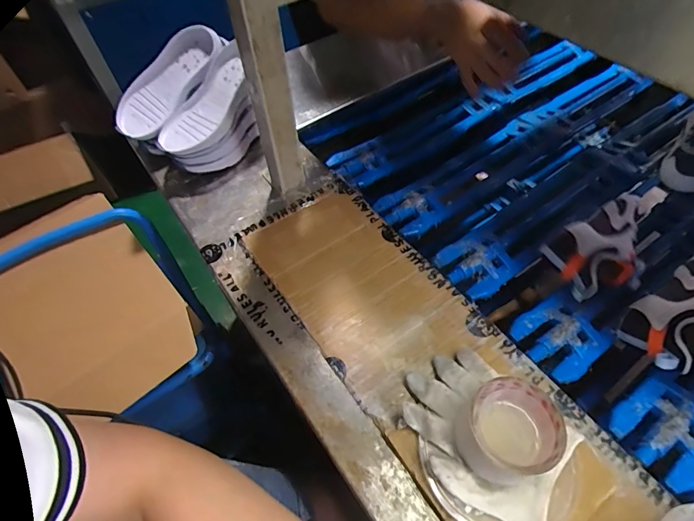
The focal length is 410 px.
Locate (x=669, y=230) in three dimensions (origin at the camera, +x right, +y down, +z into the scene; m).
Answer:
(0.483, -0.045, 0.609)

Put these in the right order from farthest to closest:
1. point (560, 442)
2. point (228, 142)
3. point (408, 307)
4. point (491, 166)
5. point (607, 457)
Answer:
point (491, 166) → point (228, 142) → point (408, 307) → point (607, 457) → point (560, 442)

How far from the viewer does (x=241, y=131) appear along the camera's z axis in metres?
0.67

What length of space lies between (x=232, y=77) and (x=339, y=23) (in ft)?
1.24

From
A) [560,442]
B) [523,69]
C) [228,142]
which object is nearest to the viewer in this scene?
[560,442]

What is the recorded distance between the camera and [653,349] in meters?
0.47

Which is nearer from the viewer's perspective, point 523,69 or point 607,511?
point 607,511

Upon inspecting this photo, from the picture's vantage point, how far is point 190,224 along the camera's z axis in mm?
608

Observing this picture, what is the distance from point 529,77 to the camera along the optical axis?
0.86 metres

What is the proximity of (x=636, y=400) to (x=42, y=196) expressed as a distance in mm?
1847

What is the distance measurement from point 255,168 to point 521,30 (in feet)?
2.23

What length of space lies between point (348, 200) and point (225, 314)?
890 mm

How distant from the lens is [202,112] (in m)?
0.65

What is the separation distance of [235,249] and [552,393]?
0.43 m

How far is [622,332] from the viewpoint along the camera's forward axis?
1.664ft

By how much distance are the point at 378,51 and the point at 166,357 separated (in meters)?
0.90

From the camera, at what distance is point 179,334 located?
2.102 ft

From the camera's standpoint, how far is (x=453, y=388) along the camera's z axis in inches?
16.67

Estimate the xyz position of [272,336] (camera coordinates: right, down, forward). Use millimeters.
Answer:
(-91, 93, 498)

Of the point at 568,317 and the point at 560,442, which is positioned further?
the point at 568,317

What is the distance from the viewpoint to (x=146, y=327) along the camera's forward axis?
670 mm

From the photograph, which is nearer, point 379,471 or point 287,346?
point 379,471

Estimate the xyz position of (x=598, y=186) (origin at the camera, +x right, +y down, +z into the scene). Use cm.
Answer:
(41.2, -12.1, 66.7)
